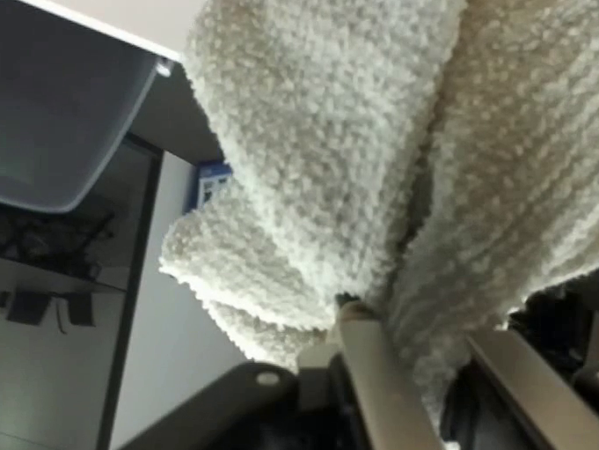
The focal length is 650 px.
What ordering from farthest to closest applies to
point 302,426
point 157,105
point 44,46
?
1. point 157,105
2. point 44,46
3. point 302,426

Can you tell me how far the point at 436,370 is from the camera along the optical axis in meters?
0.14

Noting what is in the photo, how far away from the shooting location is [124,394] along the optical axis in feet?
12.37

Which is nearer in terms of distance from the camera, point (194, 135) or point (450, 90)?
point (450, 90)

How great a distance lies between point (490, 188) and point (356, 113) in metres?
0.03

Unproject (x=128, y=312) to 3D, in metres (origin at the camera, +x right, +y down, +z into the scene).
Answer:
(-1.048, 0.535, 3.909)

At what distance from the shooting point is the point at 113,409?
3.73 m

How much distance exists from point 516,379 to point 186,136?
12.938 ft

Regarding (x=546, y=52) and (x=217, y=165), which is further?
(x=217, y=165)

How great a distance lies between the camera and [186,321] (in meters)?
4.13

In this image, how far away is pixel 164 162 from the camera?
4.23 m

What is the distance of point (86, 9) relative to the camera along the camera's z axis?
0.40 meters

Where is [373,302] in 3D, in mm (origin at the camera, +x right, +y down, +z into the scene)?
(16, 17, 142)

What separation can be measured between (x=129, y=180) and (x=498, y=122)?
456.5 cm

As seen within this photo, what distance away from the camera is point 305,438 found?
116 mm

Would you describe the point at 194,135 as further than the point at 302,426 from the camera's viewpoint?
Yes

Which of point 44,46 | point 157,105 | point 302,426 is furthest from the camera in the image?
point 157,105

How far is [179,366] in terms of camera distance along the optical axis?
4046 millimetres

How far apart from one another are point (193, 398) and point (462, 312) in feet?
0.19

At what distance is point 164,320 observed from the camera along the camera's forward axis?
13.173 feet

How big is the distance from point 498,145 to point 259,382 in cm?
6.6

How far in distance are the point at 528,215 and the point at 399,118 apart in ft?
0.10

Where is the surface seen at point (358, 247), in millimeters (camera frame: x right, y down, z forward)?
(13, 5, 141)
